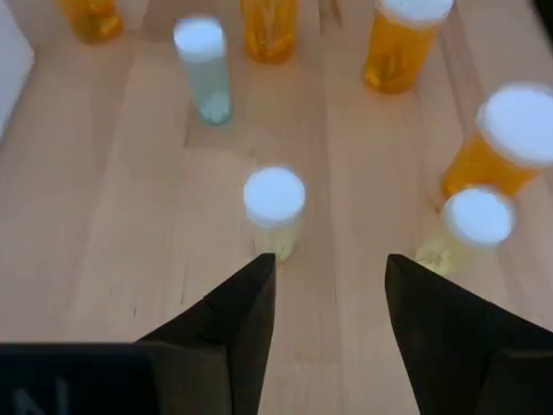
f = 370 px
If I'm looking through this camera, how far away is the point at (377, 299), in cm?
19.9 cm
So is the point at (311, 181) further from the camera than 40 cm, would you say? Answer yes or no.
No
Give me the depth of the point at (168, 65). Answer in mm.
280 mm
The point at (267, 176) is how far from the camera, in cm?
16.2 cm
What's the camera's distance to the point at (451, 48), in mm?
287 mm
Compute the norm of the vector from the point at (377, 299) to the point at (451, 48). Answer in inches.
8.4 in
